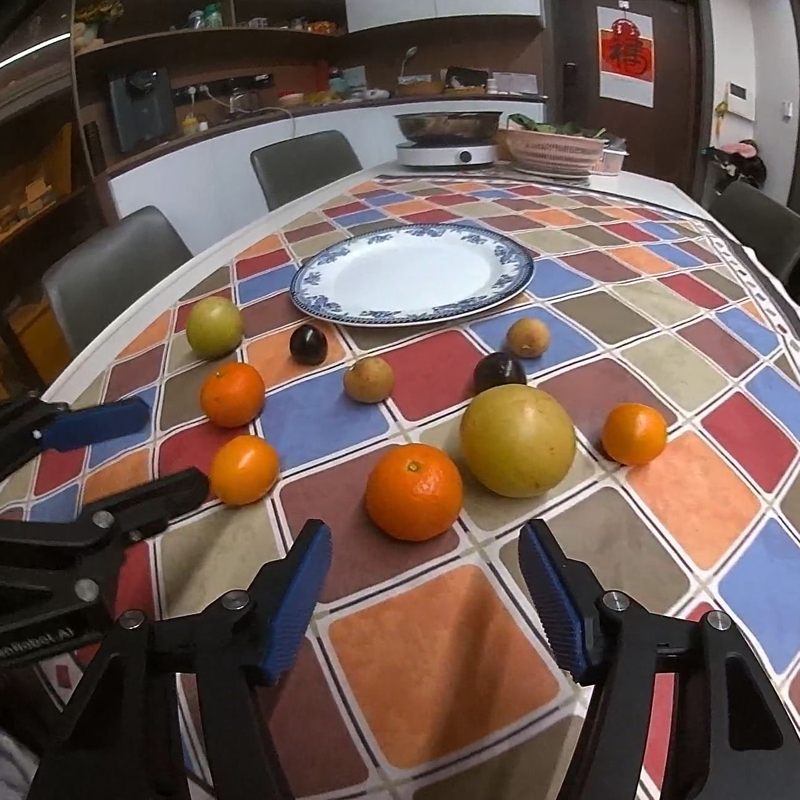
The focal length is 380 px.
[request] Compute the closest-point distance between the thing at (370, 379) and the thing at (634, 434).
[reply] 4.4 in
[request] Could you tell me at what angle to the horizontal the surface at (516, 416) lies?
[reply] 16 deg
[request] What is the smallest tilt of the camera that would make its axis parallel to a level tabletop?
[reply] 43 deg
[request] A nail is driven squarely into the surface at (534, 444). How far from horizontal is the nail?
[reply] 53 deg
